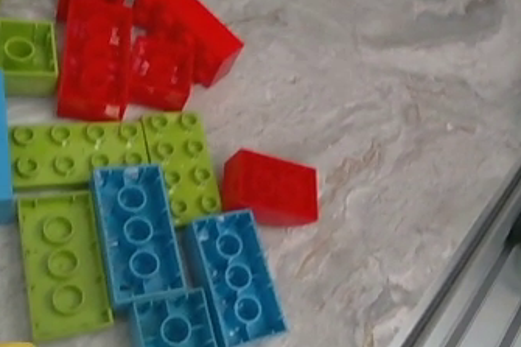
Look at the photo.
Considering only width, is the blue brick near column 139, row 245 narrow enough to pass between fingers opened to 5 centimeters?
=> Yes
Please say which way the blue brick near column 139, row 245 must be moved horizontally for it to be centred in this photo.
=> Right
